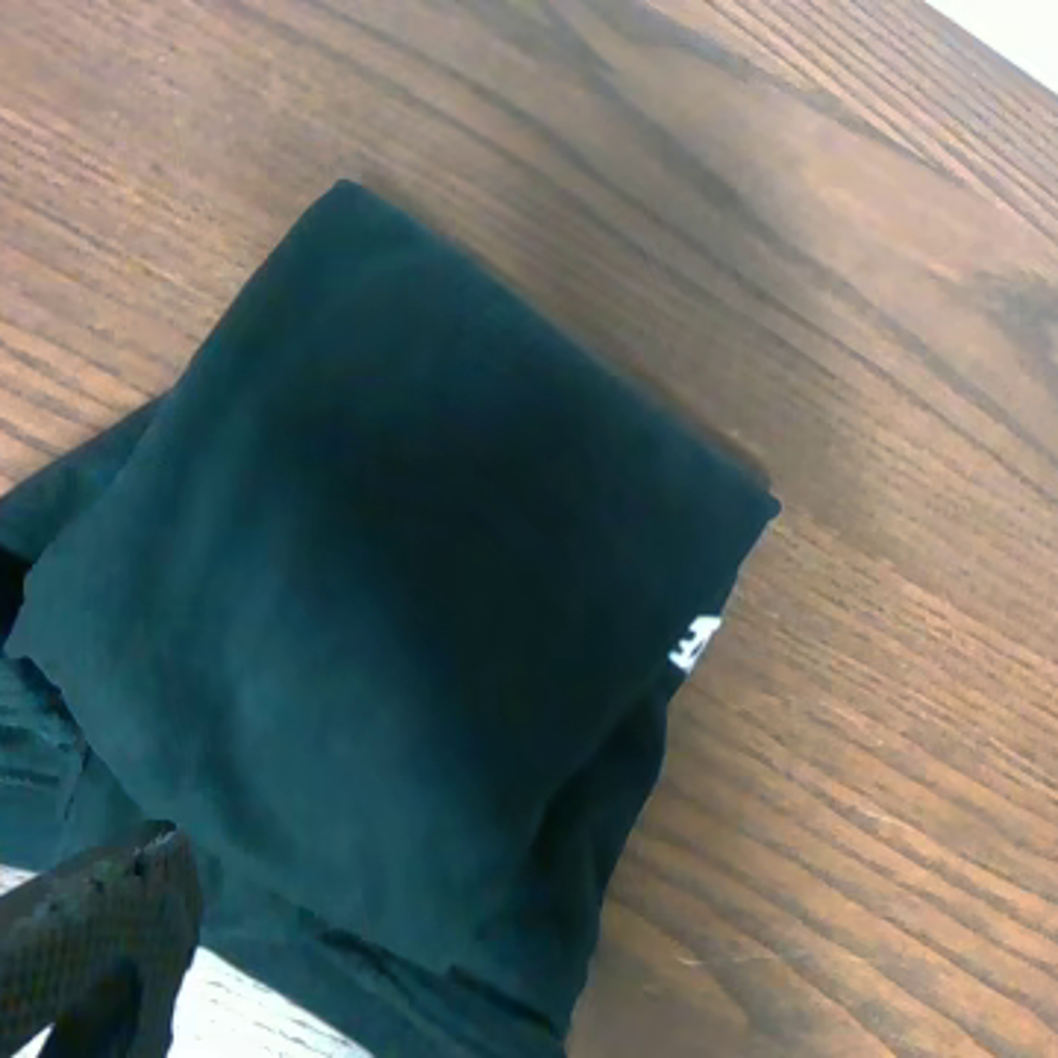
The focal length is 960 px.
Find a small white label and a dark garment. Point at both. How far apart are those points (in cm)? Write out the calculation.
Small white label: pixel (686, 656), depth ≈ 26.5 cm
Dark garment: pixel (301, 630), depth ≈ 21.9 cm
Gap in the image plane ≈ 9.1 cm
Depth gap = 26.5 − 21.9 = 4.6 cm
Distance = √(gap in the image plane² + depth gap²) = √(9.1² + 4.6²) = 10.2 cm
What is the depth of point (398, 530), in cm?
23.0
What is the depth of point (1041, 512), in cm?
33.1
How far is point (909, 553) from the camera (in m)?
0.312
